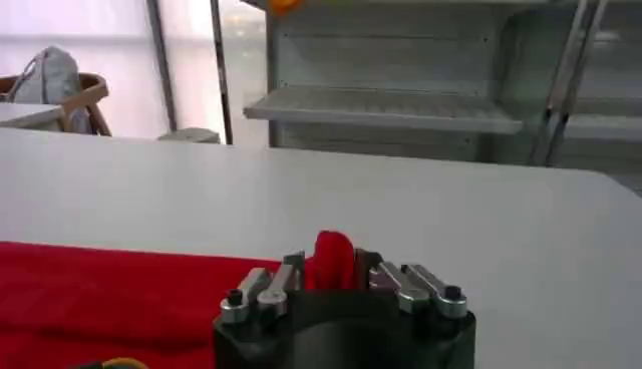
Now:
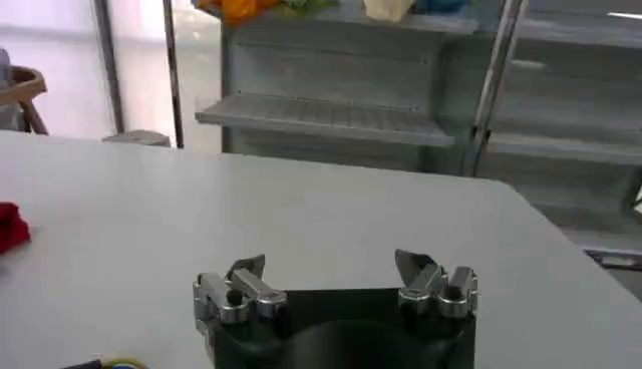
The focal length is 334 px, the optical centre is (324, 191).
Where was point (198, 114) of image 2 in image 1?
[245, 110]
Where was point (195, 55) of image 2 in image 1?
[241, 54]
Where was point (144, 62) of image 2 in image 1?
[195, 63]
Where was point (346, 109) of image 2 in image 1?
[397, 97]
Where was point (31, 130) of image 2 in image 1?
[97, 132]
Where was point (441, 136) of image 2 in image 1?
[507, 122]
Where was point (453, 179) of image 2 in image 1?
[535, 171]
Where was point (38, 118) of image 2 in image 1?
[102, 121]
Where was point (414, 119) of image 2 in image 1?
[474, 105]
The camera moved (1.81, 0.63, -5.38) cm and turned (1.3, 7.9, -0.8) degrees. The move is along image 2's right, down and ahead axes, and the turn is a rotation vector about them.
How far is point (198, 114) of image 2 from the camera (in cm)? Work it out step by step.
In image 1: (245, 110)
Lens distortion: small
Corrected for the turn = (245, 110) rotated by (-1.3, -7.9, 0.8) degrees = (196, 113)
Shift in x = 196 - 198 = -2 px, too small to triangulate
Depth by eye ≈ 117.2 cm
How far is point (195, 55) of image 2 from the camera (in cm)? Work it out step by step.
In image 1: (241, 54)
Lens distortion: small
Corrected for the turn = (241, 54) rotated by (-1.3, -7.9, 0.8) degrees = (193, 55)
Shift in x = 193 - 195 = -2 px, too small to triangulate
Depth by eye ≈ 161.9 cm
